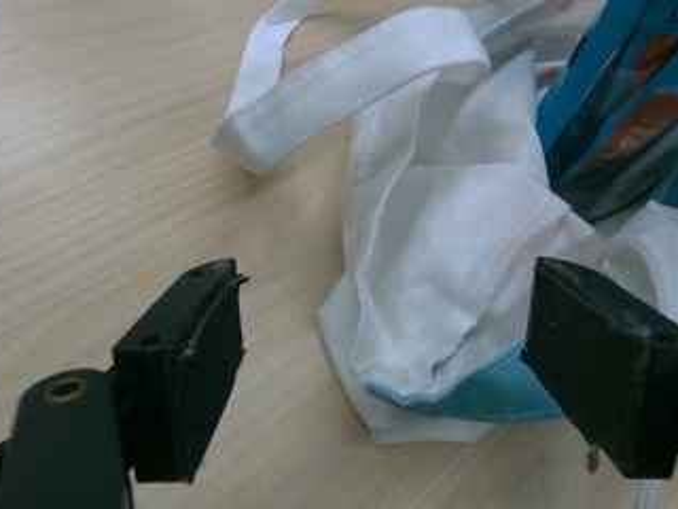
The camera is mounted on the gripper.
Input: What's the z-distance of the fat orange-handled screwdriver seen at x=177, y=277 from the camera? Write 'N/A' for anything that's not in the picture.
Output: N/A
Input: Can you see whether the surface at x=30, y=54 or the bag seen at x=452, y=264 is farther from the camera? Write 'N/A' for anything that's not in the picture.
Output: the surface at x=30, y=54
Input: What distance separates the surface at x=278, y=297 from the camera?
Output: ~194 millimeters
